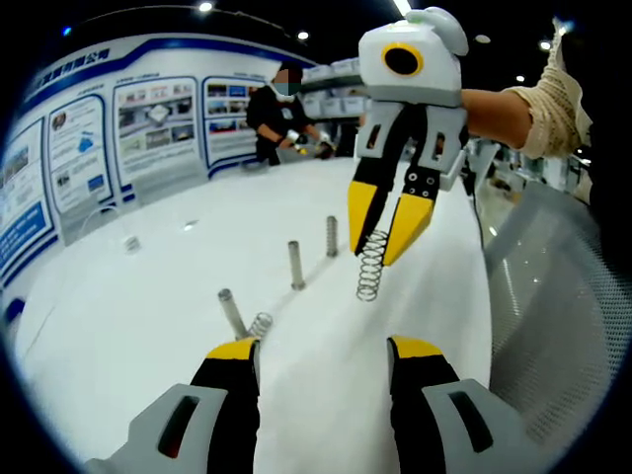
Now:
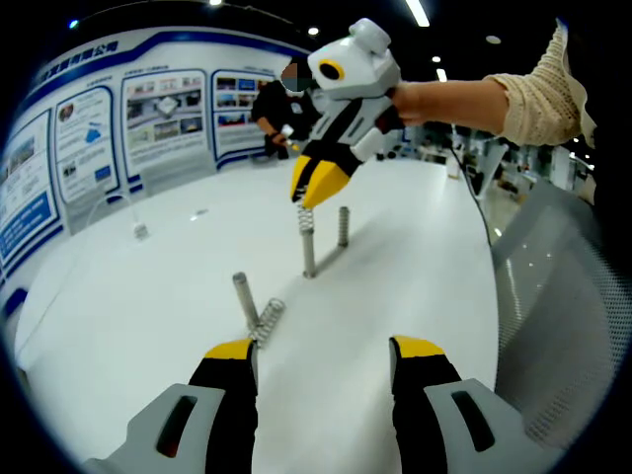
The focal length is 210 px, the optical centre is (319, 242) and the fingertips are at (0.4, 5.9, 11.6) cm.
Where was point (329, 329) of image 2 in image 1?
[317, 341]
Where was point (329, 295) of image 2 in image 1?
[318, 305]
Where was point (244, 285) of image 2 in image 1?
[230, 302]
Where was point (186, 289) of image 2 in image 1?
[176, 303]
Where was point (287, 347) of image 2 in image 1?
[276, 359]
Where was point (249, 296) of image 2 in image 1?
[235, 312]
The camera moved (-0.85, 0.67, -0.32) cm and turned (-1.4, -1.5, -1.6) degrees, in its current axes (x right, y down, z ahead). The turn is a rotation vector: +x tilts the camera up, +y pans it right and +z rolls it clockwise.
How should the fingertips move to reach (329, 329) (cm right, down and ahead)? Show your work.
In image 1: (317, 341)
Lens distortion: small
Corrected for the turn = (317, 341) rotated by (1.4, 1.5, 1.6) degrees = (320, 335)
Parallax in x = 320 - 329 = -9 px, too small to triangulate
Estimated depth ≈ 17.4 cm
Right of the camera ≈ 0.9 cm
Down from the camera ≈ 7.7 cm
Offset = (right, down, depth) - fingertips = (0.9, 7.7, 17.4) - (0.4, 5.9, 11.6) = (0.5, 1.8, 5.8) cm
Would the fingertips close on that exact spot? no
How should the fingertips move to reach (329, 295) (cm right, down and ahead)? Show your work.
In image 1: (318, 305)
Lens distortion: small
Corrected for the turn = (318, 305) rotated by (1.4, 1.5, 1.6) degrees = (322, 299)
Parallax in x = 322 - 329 = -7 px, too small to triangulate
Estimated depth ≈ 21.2 cm
Right of the camera ≈ 1.0 cm
Down from the camera ≈ 5.6 cm
Offset = (right, down, depth) - fingertips = (1.0, 5.6, 21.2) - (0.4, 5.9, 11.6) = (0.6, -0.3, 9.6) cm
Would the fingertips close on that exact spot? no
